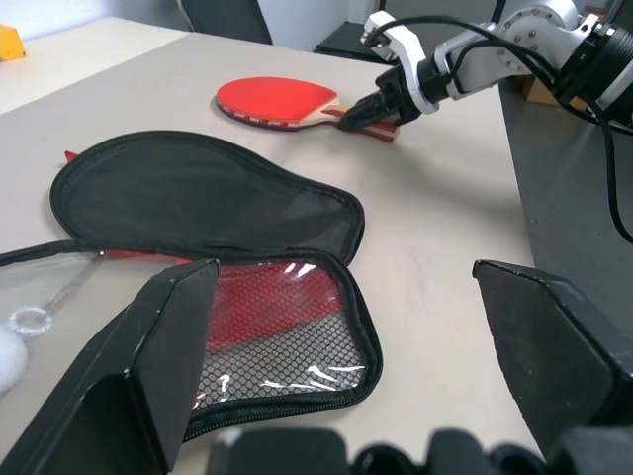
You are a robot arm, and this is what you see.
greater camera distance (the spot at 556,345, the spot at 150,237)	The spot at 150,237
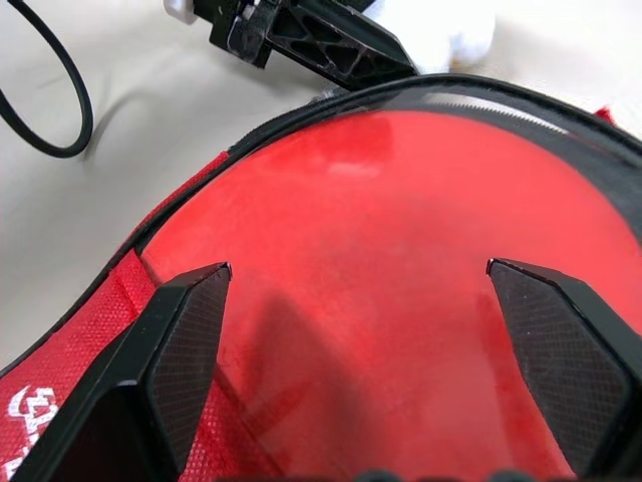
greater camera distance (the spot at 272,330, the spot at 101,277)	The spot at 101,277
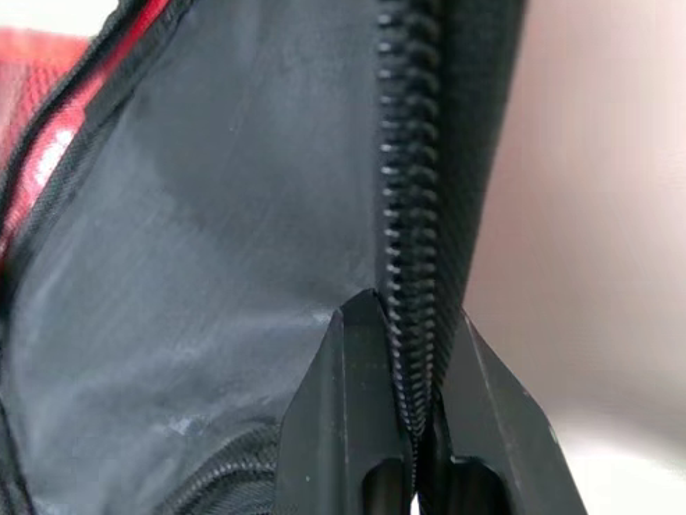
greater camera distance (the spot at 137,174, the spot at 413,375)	The spot at 137,174
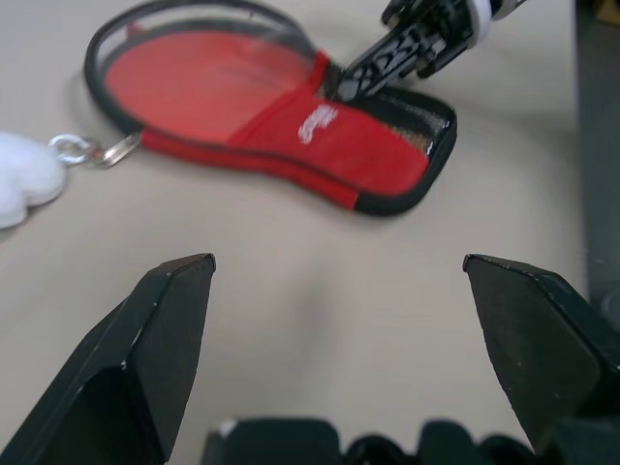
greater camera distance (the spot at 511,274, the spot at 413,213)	The spot at 413,213
